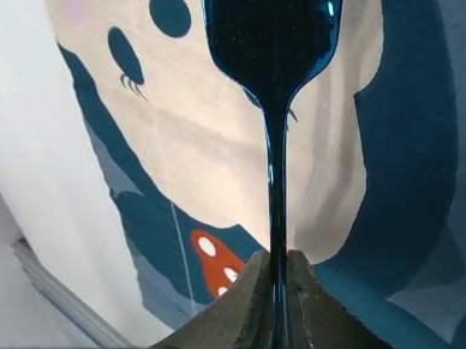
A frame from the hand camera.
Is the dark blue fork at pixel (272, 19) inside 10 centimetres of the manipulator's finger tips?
Yes
